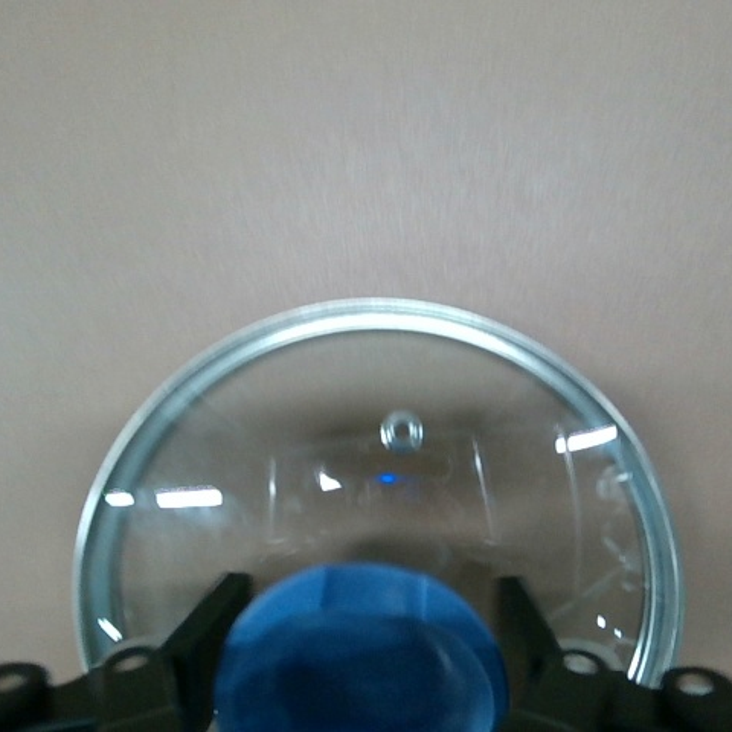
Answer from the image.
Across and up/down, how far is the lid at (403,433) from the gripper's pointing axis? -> right 8 millimetres; up 43 millimetres
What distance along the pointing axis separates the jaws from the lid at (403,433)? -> approx. 13 millimetres
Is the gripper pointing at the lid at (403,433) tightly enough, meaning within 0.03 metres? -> no
